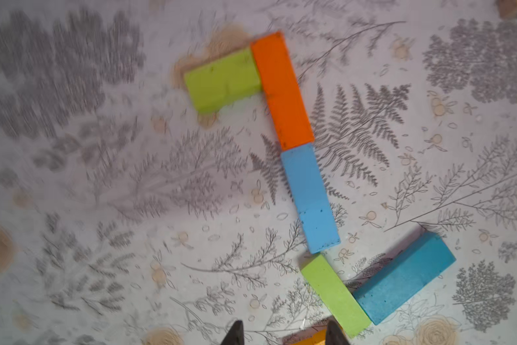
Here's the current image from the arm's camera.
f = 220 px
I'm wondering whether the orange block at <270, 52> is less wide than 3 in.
yes
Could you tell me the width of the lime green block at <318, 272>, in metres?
Around 0.023 m across.
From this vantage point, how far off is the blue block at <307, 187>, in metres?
That's 0.189 m.
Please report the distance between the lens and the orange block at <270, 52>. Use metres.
0.183 m or so.
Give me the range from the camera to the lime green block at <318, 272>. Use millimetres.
Looks like 194 mm.
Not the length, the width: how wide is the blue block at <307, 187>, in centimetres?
Roughly 2.8 cm.
